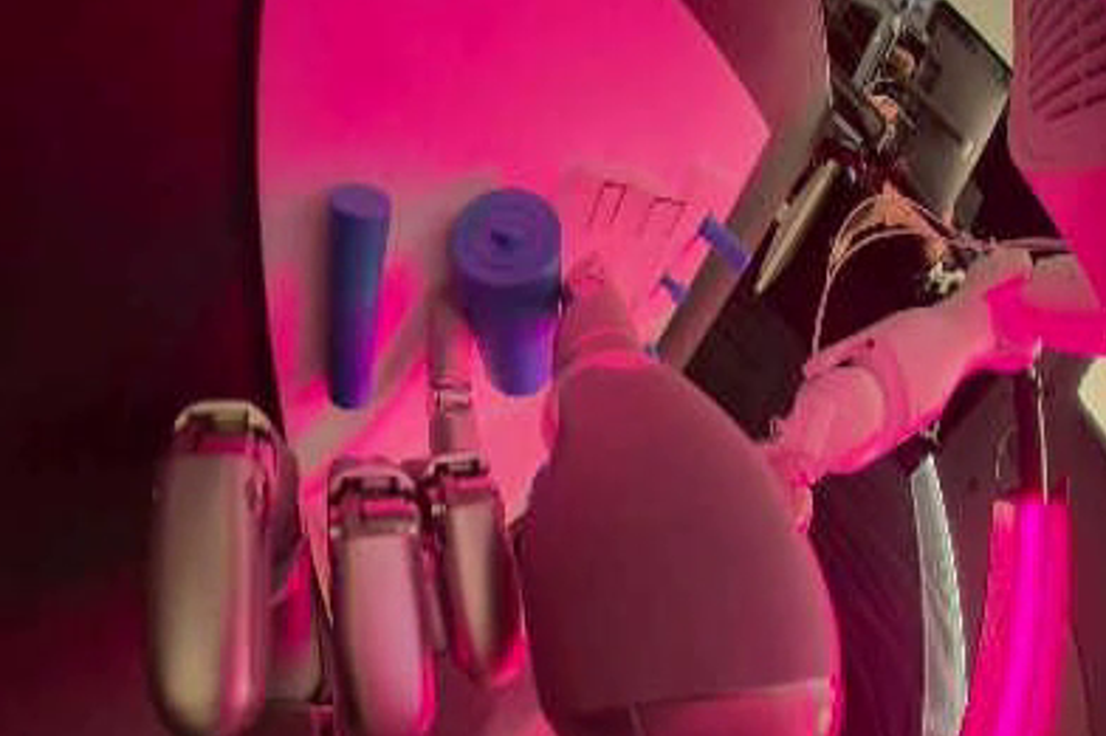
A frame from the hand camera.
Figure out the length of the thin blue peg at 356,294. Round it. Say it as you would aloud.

Five centimetres.

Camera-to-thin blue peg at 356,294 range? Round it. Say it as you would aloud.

Eight centimetres.

